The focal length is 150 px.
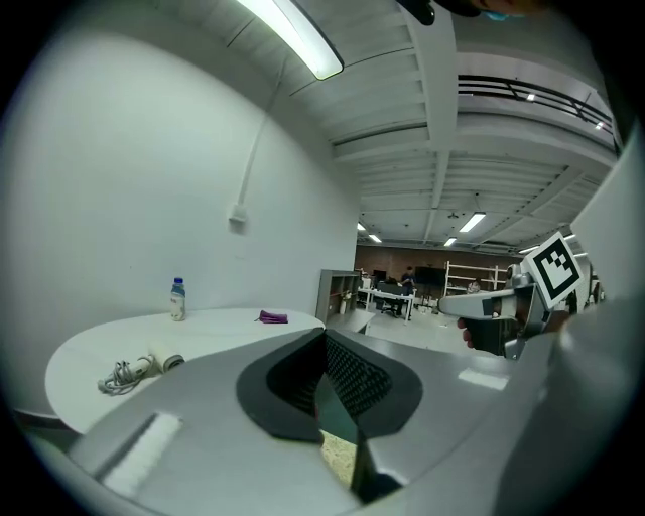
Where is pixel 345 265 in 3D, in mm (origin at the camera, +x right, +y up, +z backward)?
(322, -134, -2125)

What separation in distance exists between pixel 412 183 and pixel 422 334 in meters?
2.858

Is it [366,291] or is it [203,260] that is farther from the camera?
[366,291]

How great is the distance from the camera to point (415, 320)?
3.316 metres

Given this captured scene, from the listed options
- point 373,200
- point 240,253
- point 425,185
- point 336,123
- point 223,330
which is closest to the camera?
point 223,330

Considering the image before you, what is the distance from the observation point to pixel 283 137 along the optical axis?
1030mm

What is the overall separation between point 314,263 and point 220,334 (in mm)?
1091

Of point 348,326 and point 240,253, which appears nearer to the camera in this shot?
point 240,253

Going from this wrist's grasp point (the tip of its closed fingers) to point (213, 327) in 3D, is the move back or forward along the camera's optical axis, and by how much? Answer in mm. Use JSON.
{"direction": "forward", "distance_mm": 468}

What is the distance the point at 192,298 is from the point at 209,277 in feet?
0.479

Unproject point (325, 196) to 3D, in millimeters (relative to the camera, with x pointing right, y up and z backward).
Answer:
(29, 652, -1584)

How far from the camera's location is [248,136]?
0.796 meters

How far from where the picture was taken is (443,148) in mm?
1048

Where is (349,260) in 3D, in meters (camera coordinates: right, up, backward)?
(0.396, -0.066, -2.218)

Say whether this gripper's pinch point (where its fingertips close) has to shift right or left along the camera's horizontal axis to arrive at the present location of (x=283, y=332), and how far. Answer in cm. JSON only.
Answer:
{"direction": "left", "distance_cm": 19.8}

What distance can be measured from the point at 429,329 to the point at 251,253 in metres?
3.799

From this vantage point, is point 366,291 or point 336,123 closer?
point 336,123

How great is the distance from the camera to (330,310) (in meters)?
1.855

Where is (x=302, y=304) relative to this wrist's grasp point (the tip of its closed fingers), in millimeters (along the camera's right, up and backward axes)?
(-196, -419, -1313)

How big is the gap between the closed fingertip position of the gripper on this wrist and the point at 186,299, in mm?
904

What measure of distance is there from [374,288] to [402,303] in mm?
895

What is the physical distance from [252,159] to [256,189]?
0.209 m

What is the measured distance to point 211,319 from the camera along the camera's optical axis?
63.3 cm

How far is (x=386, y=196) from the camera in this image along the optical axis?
103.56 inches

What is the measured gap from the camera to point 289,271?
4.108ft

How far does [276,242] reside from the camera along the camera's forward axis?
3.661ft

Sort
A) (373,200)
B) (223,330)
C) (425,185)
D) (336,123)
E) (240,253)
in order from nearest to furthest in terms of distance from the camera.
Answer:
(223,330) → (240,253) → (336,123) → (425,185) → (373,200)
